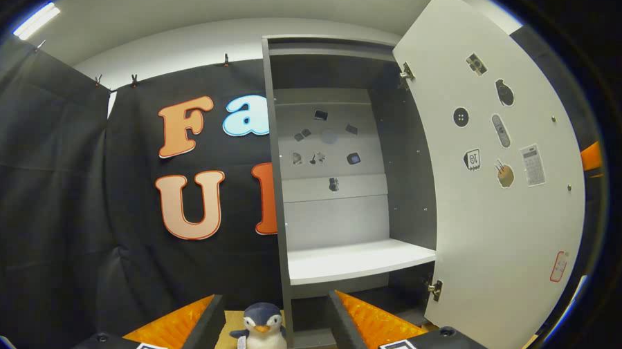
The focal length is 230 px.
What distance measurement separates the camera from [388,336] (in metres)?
0.079

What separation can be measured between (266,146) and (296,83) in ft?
1.154

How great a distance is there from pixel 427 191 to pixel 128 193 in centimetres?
118.6

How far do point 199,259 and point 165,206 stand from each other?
0.306m

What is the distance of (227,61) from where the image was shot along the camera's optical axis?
1.086 meters

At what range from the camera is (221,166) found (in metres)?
0.895

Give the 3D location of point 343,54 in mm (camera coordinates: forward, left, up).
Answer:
(517, -100, 366)

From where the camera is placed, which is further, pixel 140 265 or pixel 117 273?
pixel 140 265

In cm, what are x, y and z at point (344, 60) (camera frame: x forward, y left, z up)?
(54.9, -10.8, 36.6)

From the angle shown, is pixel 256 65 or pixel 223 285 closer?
pixel 223 285

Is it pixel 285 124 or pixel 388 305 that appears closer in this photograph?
pixel 388 305

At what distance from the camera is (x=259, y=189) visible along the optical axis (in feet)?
2.909

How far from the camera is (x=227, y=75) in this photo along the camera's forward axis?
105.6 centimetres

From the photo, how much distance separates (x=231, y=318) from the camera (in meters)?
0.693

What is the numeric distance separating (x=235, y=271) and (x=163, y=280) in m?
0.396

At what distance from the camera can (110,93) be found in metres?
0.873

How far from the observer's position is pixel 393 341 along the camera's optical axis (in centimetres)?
7.3
